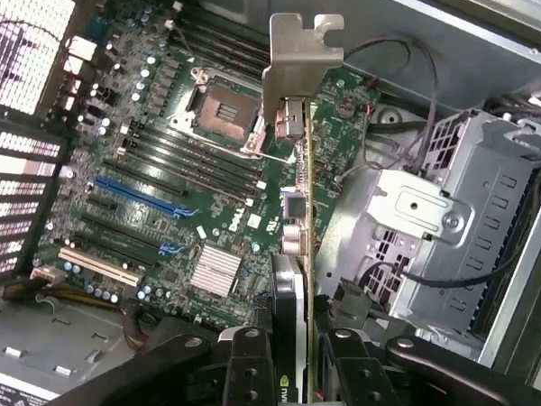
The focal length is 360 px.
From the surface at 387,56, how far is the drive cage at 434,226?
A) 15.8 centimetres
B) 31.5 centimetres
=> A) 15.8 centimetres
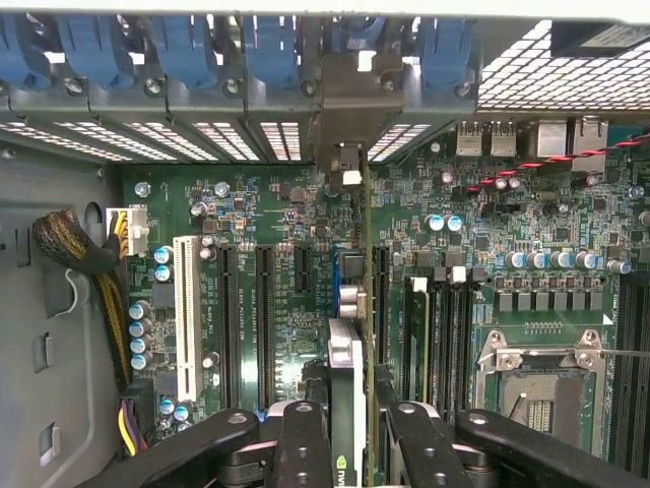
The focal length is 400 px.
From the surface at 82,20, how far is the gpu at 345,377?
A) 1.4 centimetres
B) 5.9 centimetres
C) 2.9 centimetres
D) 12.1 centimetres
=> D) 12.1 centimetres
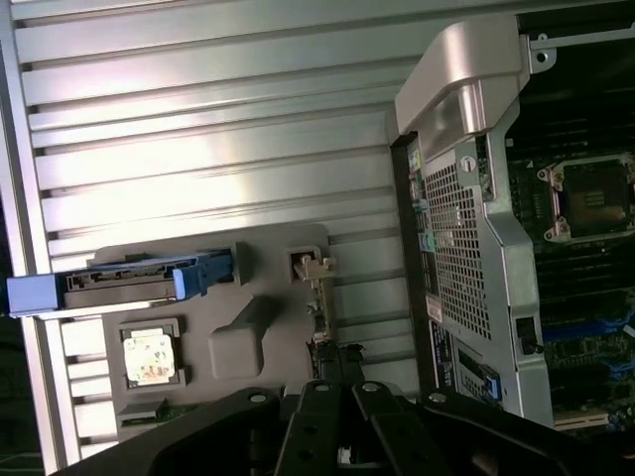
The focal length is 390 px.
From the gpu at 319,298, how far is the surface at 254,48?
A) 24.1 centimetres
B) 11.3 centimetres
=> A) 24.1 centimetres
